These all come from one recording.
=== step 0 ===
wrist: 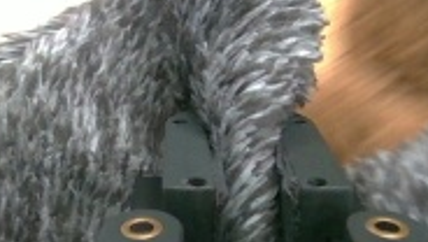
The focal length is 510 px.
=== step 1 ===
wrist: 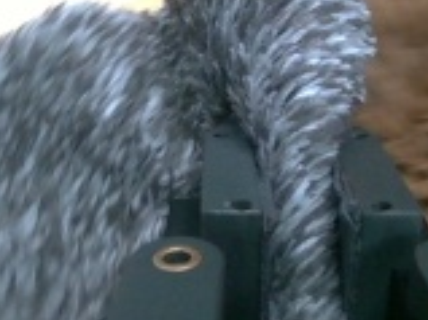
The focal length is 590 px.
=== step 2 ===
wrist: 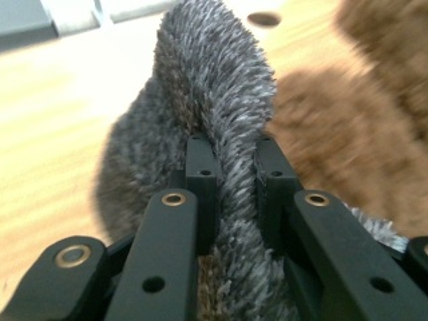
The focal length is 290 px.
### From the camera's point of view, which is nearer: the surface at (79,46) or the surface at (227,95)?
Out of the surface at (79,46) and the surface at (227,95), closest to the camera is the surface at (227,95).

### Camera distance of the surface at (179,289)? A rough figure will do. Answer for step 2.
The depth of the surface at (179,289) is 0.05m.

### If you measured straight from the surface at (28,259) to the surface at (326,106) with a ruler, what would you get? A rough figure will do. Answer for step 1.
The distance from the surface at (28,259) to the surface at (326,106) is 0.07m.

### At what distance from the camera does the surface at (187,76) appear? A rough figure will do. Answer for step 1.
The camera sees the surface at (187,76) at a depth of 0.13m.

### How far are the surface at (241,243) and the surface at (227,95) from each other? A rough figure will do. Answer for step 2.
The distance of the surface at (241,243) from the surface at (227,95) is about 0.05m.

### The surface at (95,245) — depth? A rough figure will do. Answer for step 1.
Relative to the camera, the surface at (95,245) sits at a depth of 0.12m.

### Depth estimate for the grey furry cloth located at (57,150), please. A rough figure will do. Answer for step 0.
The distance from the camera to the grey furry cloth located at (57,150) is 0.12m.

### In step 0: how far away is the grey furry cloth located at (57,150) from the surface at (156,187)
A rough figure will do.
Measured point to point, the surface at (156,187) and the grey furry cloth located at (57,150) are 0.04m apart.

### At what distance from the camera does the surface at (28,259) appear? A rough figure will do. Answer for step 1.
Along the camera's viewing axis, the surface at (28,259) is 0.12m out.

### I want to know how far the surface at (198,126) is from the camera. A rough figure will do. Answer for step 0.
The camera's distance to the surface at (198,126) comes out to 0.11m.

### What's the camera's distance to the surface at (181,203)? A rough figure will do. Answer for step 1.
The surface at (181,203) lies at roughly 0.10m from the camera.

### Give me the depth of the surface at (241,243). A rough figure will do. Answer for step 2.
The camera's distance to the surface at (241,243) comes out to 0.08m.

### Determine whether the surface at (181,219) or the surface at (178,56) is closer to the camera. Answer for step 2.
Between the surface at (181,219) and the surface at (178,56), the one that comes first in depth is the surface at (181,219).

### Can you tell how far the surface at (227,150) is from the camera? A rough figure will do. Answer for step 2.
Seen from the camera, the surface at (227,150) lies at a depth of 0.10m.

